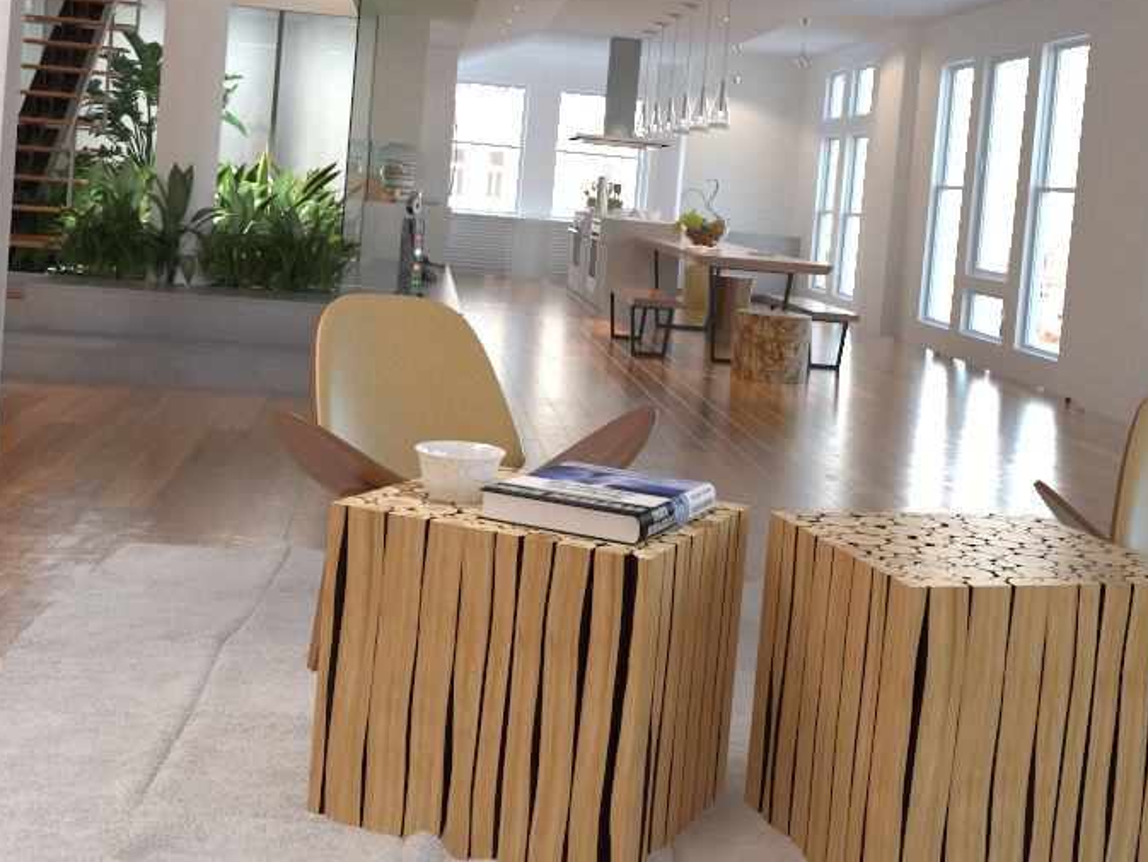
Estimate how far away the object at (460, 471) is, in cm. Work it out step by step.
Endpoints: (417, 453), (505, 453)
Actual size ≈ 14.8 cm
Size in the image = 505 - 417 = 88 px
Focal length ≈ 1510 px
Distance from the camera = focal length * actual size / size in the image = 1510 * 14.8 / 88 = 254.0 cm
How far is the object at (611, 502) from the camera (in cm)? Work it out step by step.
Endpoints: (489, 484), (695, 517)
Actual size ≈ 34.4 cm
Size in the image = sqrt((695 - 489)^2 + (517 - 484)^2) = 209 px
Distance from the camera = focal length * actual size / size in the image = 1510 * 34.4 / 209 = 248.5 cm
